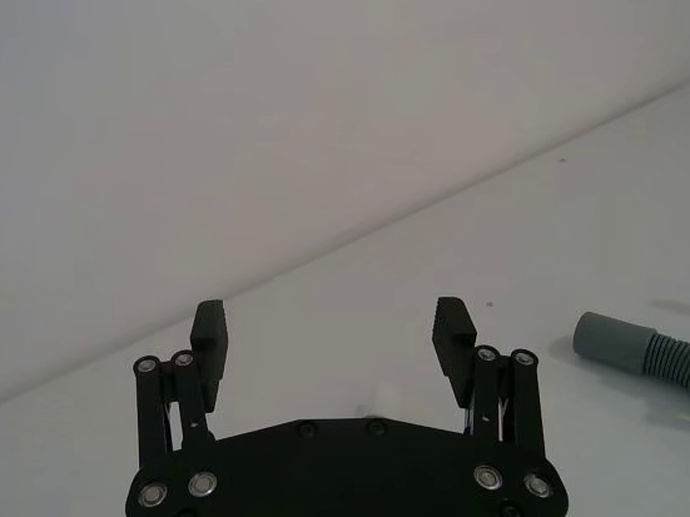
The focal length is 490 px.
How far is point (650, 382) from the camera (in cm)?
27.9
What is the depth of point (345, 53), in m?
0.418
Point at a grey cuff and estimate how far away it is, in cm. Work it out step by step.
Position in the image: (606, 336)
Edges: (606, 362), (618, 321)
Size in pixels = √((618 - 606)² + (362 - 321)²) = 43 px
Actual size ≈ 2.5 cm
Depth = focal length · actual size / size in pixels = 490 · 2.5 / 43 = 28.5 cm
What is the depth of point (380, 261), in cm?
41.6
